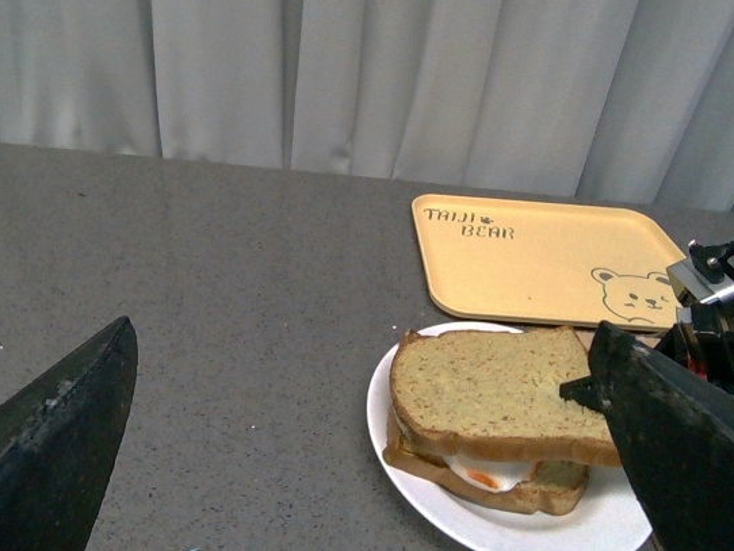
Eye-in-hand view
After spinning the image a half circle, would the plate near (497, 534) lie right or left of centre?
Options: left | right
left
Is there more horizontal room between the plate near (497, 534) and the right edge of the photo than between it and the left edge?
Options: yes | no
no
